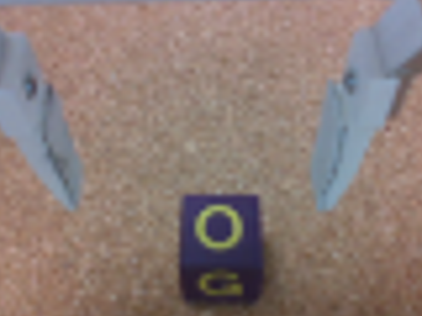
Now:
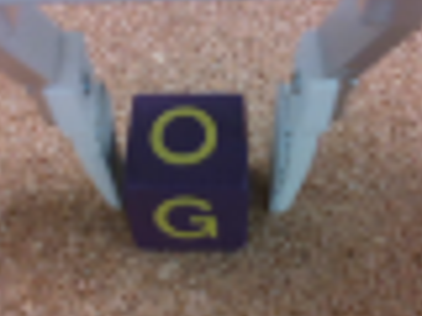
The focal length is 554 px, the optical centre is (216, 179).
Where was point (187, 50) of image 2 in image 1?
[214, 140]
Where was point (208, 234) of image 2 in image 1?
[235, 293]
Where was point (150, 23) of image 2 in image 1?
[185, 117]
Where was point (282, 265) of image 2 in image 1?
[285, 315]
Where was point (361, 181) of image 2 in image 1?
[343, 251]
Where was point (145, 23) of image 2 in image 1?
[181, 117]
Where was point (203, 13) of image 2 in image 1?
[225, 108]
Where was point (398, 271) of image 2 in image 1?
out of view
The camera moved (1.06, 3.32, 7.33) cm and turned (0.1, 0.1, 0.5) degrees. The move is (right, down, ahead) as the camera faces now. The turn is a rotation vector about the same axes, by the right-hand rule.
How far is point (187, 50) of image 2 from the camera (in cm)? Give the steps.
Match in image 1: (214, 140)
Lens distortion: small
Corrected for the turn = (214, 140) rotated by (-0.1, -0.1, -0.5) degrees = (213, 141)
Disparity in y = 141 - 50 = 91 px
Pixels from centre = 141 - 179 = -38 px
Depth = (focal length · move down - pixels from centre · move ahead) / disparity = (554 · 3.32 - (-38) · 7.33) / 91 = (1839.28 - (-278.54)) / 91 = 2117.82 / 91 = 23.3 cm
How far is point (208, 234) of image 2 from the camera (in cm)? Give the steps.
Match in image 1: (235, 293)
Lens distortion: small
Corrected for the turn = (235, 293) rotated by (-0.1, -0.1, -0.5) degrees = (235, 294)
Disparity in y = 294 - 234 = 60 px
Pixels from centre = 294 - 179 = 115 px
Depth = (focal length · move down - pixels from centre · move ahead) / disparity = (554 · 3.32 - 115 · 7.33) / 60 = (1839.28 - 842.95) / 60 = 996.33 / 60 = 16.6 cm
